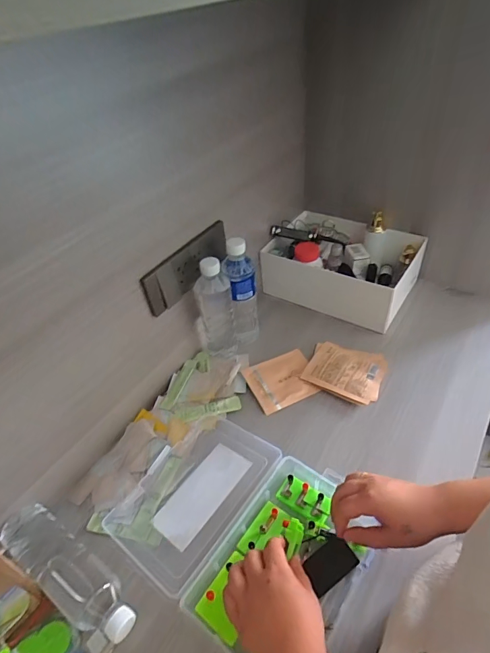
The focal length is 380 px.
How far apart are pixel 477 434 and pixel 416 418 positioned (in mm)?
100

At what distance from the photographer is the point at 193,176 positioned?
64.0 centimetres

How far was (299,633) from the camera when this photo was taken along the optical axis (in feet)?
1.148

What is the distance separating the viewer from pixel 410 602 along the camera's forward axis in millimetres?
335

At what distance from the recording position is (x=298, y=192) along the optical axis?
0.883m

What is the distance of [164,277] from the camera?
1.967 ft

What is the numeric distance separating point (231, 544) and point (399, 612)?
0.226 metres

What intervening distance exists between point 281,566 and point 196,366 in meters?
0.381

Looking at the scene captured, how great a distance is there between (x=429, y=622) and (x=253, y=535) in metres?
0.269

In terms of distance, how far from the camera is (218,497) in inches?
21.31

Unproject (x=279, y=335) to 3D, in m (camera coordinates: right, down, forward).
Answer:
(0.070, 0.019, 0.781)

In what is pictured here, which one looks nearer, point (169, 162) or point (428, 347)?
point (169, 162)

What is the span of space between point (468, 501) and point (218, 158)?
62.0 centimetres

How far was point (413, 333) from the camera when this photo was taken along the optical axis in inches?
29.00

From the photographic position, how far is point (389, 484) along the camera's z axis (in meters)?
0.446

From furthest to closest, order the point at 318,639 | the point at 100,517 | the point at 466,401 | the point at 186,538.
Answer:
the point at 466,401 > the point at 100,517 > the point at 186,538 > the point at 318,639

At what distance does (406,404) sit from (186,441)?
385mm

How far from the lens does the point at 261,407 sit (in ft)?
2.185

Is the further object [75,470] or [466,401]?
[466,401]

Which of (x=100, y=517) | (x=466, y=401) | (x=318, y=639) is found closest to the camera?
(x=318, y=639)

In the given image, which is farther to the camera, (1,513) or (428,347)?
(428,347)

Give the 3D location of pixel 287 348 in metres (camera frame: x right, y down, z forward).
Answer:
(0.086, 0.044, 0.775)

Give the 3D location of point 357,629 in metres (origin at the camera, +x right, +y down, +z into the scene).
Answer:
(0.124, 0.333, 0.417)
